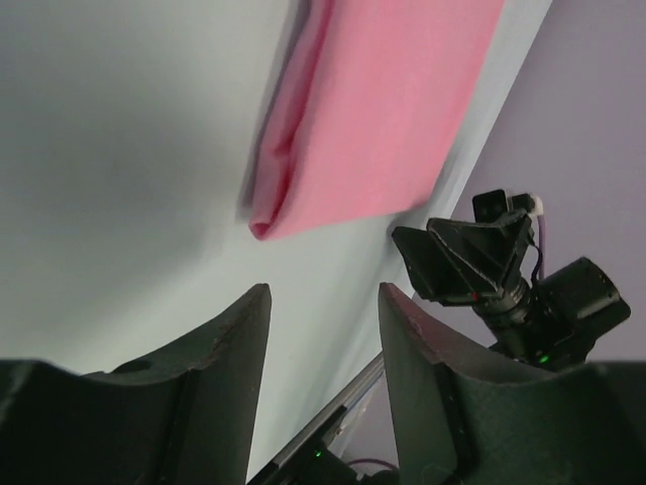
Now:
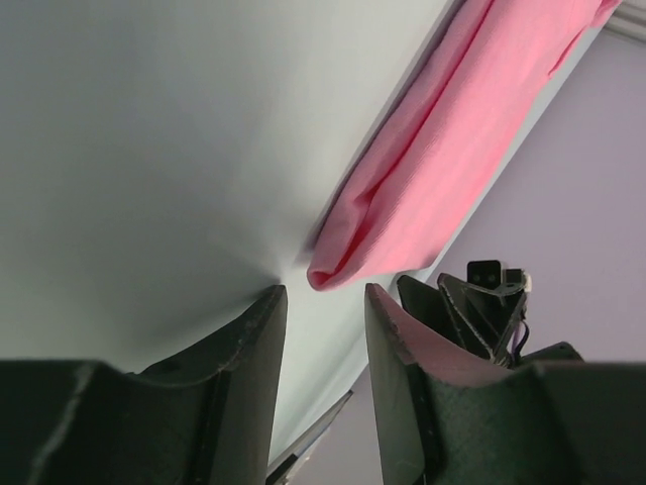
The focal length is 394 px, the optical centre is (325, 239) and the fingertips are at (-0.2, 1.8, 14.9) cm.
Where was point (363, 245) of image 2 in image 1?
[290, 194]
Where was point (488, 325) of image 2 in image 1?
[489, 259]
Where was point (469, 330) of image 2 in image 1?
[469, 269]
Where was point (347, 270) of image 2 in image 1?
[281, 218]
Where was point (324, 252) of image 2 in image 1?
[258, 204]
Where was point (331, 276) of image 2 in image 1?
[269, 225]
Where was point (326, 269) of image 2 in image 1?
[263, 220]
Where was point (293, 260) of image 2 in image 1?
[233, 216]
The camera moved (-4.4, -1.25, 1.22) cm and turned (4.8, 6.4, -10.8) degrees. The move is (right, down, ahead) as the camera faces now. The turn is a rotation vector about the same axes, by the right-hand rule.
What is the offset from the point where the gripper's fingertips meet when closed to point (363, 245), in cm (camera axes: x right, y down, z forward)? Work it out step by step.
In image 1: (290, 194)
Lens distortion: small
Corrected for the turn = (290, 194) rotated by (-4.8, -6.4, 10.8) degrees = (252, 217)
Disparity in x = 252 - 363 = -111 px
Pixels from centre = 252 - 325 = -73 px
Depth = (focal length * move right - pixels from centre * move ahead) / disparity = (394 * (-4.4) - (-73) * 1.22) / (-111) = (-1733.6 - (-89.06)) / (-111) = -1644.54 / (-111) = 14.8 cm
Right of the camera = (x - centre x) * depth / focal length = (363 - 325) * 14.8 / 394 = 1.4 cm
Down from the camera = (y - centre y) * depth / focal length = (245 - 239) * 14.8 / 394 = 0.2 cm
Offset = (right, down, depth) - fingertips = (1.4, 0.2, 14.8) - (-0.2, 1.8, 14.9) = (1.6, -1.6, -0.1) cm
Would the fingertips close on that exact spot? maybe
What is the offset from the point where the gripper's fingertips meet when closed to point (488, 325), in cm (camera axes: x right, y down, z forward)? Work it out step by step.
In image 1: (489, 259)
Lens distortion: small
Corrected for the turn = (489, 259) rotated by (-4.8, -6.4, 10.8) degrees = (432, 316)
Disparity in x = 432 - 488 = -56 px
Pixels from centre = 432 - 325 = 107 px
Depth = (focal length * move right - pixels from centre * move ahead) / disparity = (394 * (-4.4) - 107 * 1.22) / (-56) = (-1733.6 - 130.54) / (-56) = -1864.14 / (-56) = 33.3 cm
Right of the camera = (x - centre x) * depth / focal length = (488 - 325) * 33.3 / 394 = 13.8 cm
Down from the camera = (y - centre y) * depth / focal length = (325 - 239) * 33.3 / 394 = 7.3 cm
Offset = (right, down, depth) - fingertips = (13.8, 7.3, 33.3) - (-0.2, 1.8, 14.9) = (14.0, 5.5, 18.4) cm
Would the fingertips close on that exact spot? no
